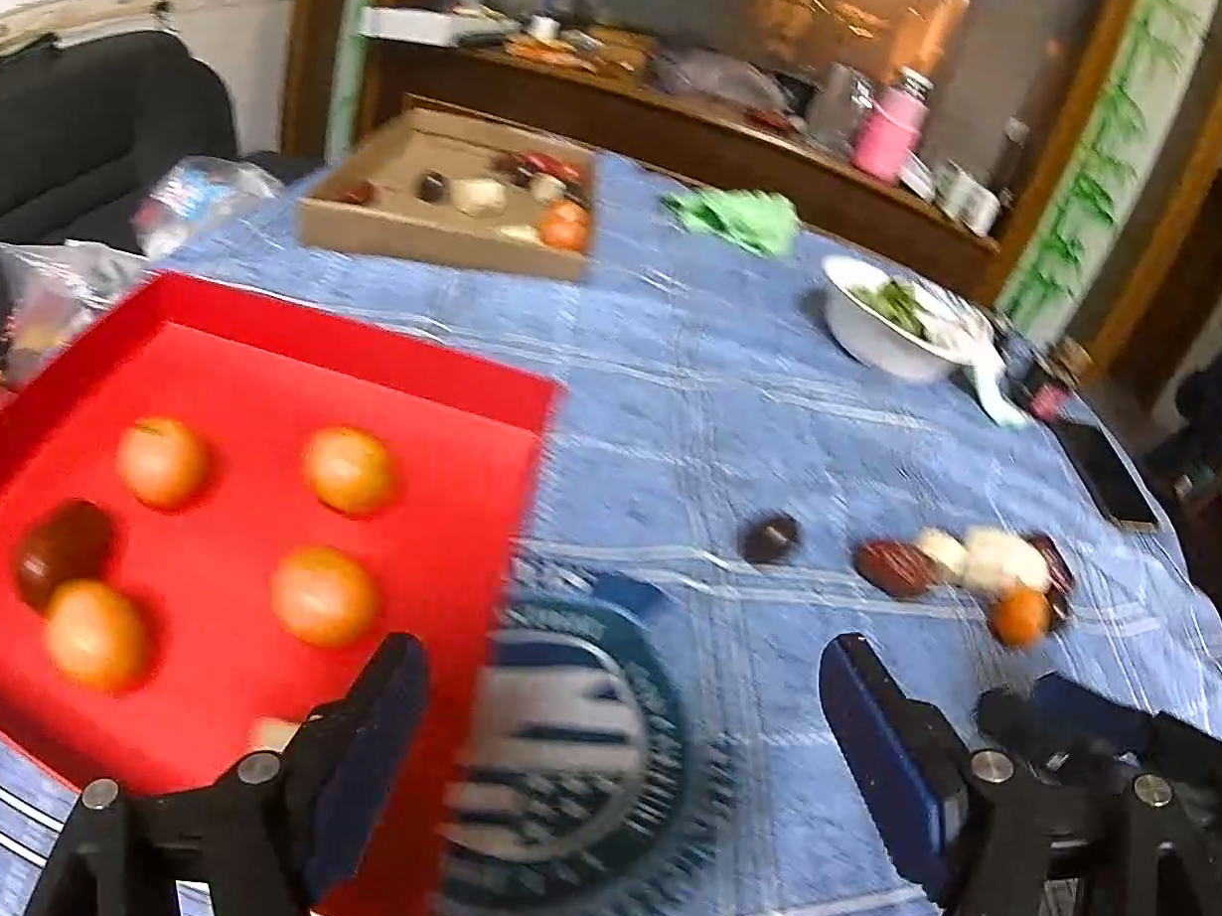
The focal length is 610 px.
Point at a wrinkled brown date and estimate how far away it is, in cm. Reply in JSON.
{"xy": [895, 567], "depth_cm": 27.7}
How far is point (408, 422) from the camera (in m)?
0.27
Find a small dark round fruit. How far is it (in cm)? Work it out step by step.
Pixel: (768, 540)
Endpoints: (741, 555), (798, 527)
Size in pixels = √((798 - 741)² + (555 - 527)²) = 64 px
Actual size ≈ 2.9 cm
Depth = focal length · actual size / size in pixels = 610 · 2.9 / 64 = 27.6 cm
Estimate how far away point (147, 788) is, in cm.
12.5
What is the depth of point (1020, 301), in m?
0.95
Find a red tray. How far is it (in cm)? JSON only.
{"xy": [249, 370], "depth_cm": 26.2}
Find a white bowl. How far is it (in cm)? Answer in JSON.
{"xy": [956, 325], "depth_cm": 48.4}
